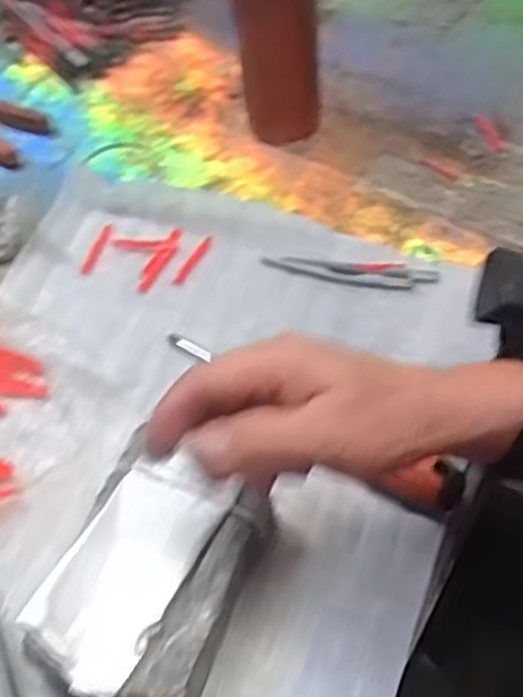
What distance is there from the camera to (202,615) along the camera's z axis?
0.376 metres

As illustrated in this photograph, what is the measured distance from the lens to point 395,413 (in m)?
0.302

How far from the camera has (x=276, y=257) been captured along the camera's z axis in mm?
543

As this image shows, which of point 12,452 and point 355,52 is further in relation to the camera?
point 355,52

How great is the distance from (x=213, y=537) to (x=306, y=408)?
0.117 meters

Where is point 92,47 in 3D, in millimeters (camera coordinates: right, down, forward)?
(-140, -253, 689)

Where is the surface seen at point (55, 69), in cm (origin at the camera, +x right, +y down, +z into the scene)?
(-16.8, -23.0, 67.8)

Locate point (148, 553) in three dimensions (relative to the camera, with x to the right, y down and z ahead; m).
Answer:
(-0.052, 0.096, 0.380)

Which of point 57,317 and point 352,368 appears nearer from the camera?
point 352,368

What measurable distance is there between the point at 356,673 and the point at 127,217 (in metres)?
0.339

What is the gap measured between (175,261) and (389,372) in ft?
0.864

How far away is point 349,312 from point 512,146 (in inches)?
8.03

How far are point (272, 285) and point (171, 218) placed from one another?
9.2 cm

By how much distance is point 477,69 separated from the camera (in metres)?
0.646

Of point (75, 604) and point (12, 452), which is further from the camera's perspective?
point (12, 452)

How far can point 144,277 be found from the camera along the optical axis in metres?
0.543

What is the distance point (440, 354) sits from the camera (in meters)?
0.468

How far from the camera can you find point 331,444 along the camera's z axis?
0.299 meters

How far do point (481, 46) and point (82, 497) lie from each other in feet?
1.599

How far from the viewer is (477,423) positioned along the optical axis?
306 millimetres

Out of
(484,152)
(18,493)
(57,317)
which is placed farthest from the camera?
(484,152)

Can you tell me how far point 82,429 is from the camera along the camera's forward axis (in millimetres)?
477

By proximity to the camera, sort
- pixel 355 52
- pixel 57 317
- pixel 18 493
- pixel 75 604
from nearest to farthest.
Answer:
pixel 75 604
pixel 18 493
pixel 57 317
pixel 355 52
